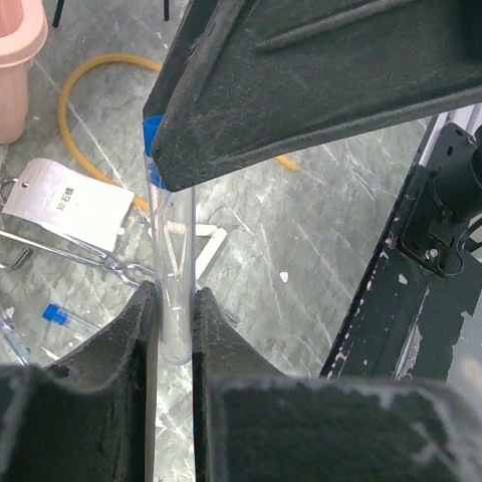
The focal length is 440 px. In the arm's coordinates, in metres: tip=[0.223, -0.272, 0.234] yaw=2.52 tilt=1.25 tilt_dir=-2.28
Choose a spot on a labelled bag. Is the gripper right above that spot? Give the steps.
Labelled bag: pixel (65, 201)
Where the gripper would land: (181, 294)
Error right in the image ≈ -0.055 m
Error up in the image ≈ 0.125 m
Image right, in the arm's axes = (cos(yaw), sin(yaw)) = (cos(2.52), sin(2.52)) = (-0.813, 0.582)
Image up, in the arm's axes = (-sin(yaw), cos(yaw)) = (-0.582, -0.813)
Move = error right × image right + error up × image up = -0.055 × (-0.813, 0.582) + 0.125 × (-0.582, -0.813) = (-0.028, -0.134) m
New position = tip + move = (0.223, -0.272) + (-0.028, -0.134) = (0.195, -0.406) m
Distance to move = √((-0.028)² + (-0.134)²) = 0.137 m
Lined up (within 0.02 m)? 0.137 ≥ 0.02, so no
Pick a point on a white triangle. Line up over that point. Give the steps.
White triangle: pixel (208, 248)
Where the gripper would land: (181, 294)
Error right in the image ≈ 0.071 m
Error up in the image ≈ 0.096 m
Image right, in the arm's axes = (cos(yaw), sin(yaw)) = (cos(2.52), sin(2.52)) = (-0.813, 0.582)
Image up, in the arm's axes = (-sin(yaw), cos(yaw)) = (-0.582, -0.813)
Move = error right × image right + error up × image up = 0.071 × (-0.813, 0.582) + 0.096 × (-0.582, -0.813) = (-0.114, -0.037) m
New position = tip + move = (0.223, -0.272) + (-0.114, -0.037) = (0.109, -0.309) m
Distance to move = √((-0.114)² + (-0.037)²) = 0.120 m
Lined up before moving (within 0.02 m)? 0.120 ≥ 0.02, so no
